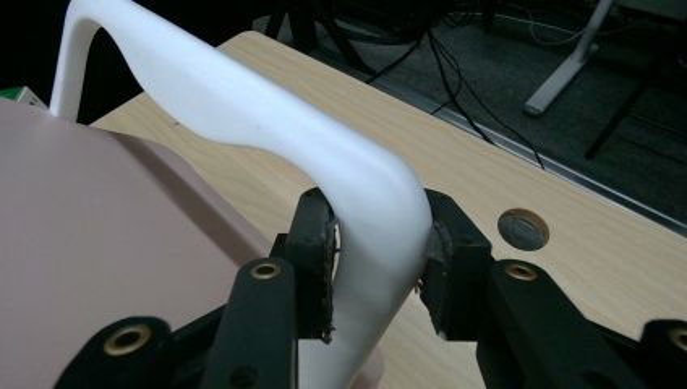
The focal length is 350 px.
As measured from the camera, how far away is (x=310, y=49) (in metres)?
1.620

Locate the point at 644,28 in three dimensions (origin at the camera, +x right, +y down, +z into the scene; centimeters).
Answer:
(126.8, -69.7, 147.5)

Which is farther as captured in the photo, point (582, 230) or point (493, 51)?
point (493, 51)

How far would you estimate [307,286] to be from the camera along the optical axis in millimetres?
76

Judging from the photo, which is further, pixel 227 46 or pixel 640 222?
pixel 227 46

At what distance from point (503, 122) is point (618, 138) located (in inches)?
14.80

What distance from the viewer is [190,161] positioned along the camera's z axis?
0.449 m

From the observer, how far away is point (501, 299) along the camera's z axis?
0.207ft

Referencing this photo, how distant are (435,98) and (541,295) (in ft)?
4.670

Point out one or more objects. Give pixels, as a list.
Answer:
- white handle (243, 104)
- lid (106, 243)

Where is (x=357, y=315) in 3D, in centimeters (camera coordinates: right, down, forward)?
(0.4, 3.3, 9.5)

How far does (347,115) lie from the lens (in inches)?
18.69

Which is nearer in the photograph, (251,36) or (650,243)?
(650,243)

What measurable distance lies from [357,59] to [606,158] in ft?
3.246

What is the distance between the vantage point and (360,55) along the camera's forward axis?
1.591 metres

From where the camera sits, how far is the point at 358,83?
512mm

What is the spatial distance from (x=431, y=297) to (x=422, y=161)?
0.349 m

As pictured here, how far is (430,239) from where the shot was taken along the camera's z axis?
87 mm
